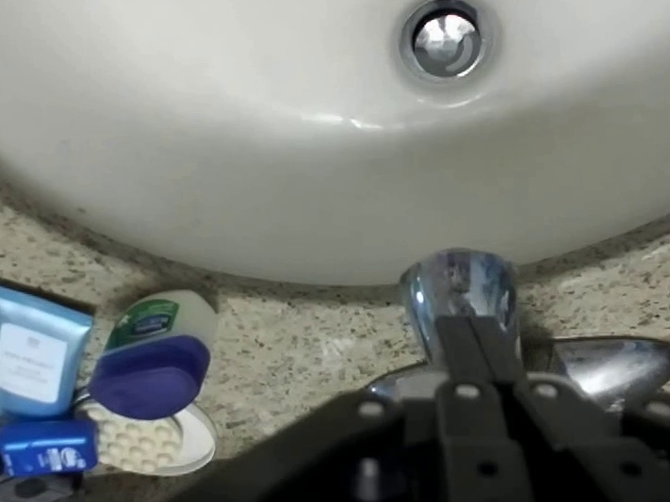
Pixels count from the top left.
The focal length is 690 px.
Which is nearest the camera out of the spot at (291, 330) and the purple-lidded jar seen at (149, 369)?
That would be the purple-lidded jar seen at (149, 369).
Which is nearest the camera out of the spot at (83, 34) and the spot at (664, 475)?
That would be the spot at (664, 475).
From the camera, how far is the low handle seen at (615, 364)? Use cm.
It's 33 centimeters away.
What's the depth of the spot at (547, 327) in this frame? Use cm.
Close to 33 centimeters.
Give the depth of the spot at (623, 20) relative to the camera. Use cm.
It's about 33 centimeters away.
